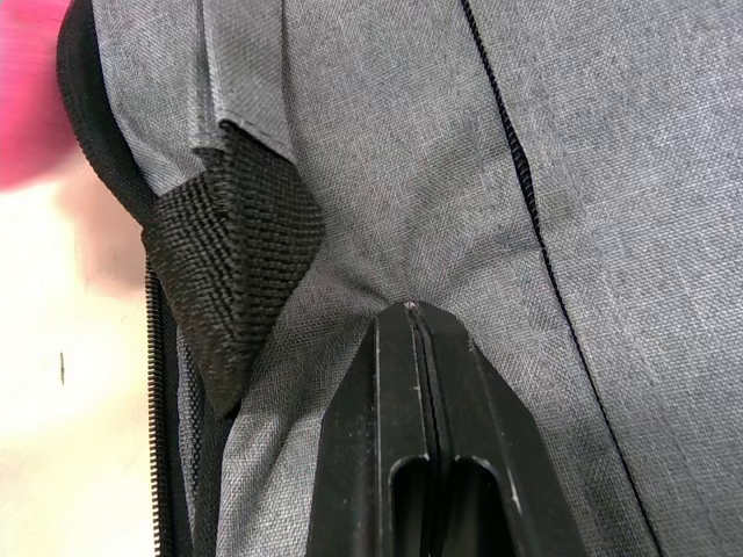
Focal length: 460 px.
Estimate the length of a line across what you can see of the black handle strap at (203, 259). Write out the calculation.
Physical size ≈ 2.7 cm
Opposite edges: (142, 229), (286, 300)
Size in pixels = √((286 − 142)² + (300 − 229)²) = 161 px
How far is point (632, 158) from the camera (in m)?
0.09
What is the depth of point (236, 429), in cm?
8.9
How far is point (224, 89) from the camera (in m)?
0.08
